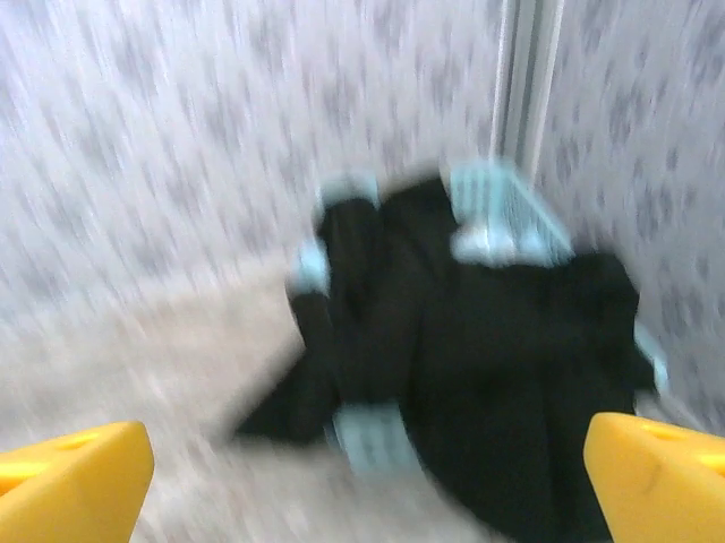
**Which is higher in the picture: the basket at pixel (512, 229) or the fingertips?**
the basket at pixel (512, 229)

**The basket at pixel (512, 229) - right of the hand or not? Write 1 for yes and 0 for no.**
1

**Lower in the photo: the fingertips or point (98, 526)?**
point (98, 526)

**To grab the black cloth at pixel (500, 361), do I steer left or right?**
right

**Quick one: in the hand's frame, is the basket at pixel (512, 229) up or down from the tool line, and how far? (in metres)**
0.075 m down

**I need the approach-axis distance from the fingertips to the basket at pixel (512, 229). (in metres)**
~0.341 m

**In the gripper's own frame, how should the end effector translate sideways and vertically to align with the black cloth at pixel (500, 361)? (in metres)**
0.073 m right; 0.074 m down

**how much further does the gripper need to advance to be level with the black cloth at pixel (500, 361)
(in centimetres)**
~12.6 cm

